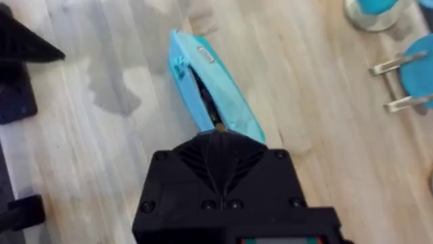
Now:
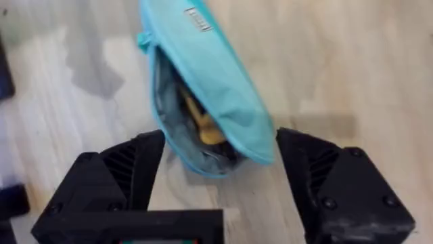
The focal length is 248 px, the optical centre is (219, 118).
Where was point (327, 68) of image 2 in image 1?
[298, 92]
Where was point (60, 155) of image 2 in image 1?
[79, 166]
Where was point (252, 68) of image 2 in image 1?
[244, 91]
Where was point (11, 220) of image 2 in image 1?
[24, 231]
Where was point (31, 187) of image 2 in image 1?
[48, 197]
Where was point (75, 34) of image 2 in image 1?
[98, 63]
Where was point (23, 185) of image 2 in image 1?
[40, 196]
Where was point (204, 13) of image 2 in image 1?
[210, 51]
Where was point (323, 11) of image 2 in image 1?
[293, 51]
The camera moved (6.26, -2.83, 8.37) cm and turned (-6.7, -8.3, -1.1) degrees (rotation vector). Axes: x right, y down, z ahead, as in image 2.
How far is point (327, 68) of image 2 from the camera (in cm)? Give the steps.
Same point in image 1: (298, 92)
Lens distortion: small
Without the rotation = (298, 92) rotated by (6.7, 8.3, 1.1) degrees = (343, 62)
Disparity in x = 343 - 327 = 16 px
Pixels from centre = 343 - 219 = 124 px
Depth = (focal length · move right - pixels from centre · move ahead) / disparity = (248 · 6.26 - 124 · 8.37) / 16 = (1552.48 - 1037.88) / 16 = 514.6 / 16 = 32.2 cm
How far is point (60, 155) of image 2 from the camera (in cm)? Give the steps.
Same point in image 1: (79, 166)
Lens distortion: small
Without the rotation = (79, 166) rotated by (6.7, 8.3, 1.1) degrees = (124, 132)
Disparity in x = 124 - 60 = 64 px
Pixels from centre = 124 - 219 = -95 px
Depth = (focal length · move right - pixels from centre · move ahead) / disparity = (248 · 6.26 - (-95) · 8.37) / 64 = (1552.48 - (-795.15)) / 64 = 2347.63 / 64 = 36.7 cm
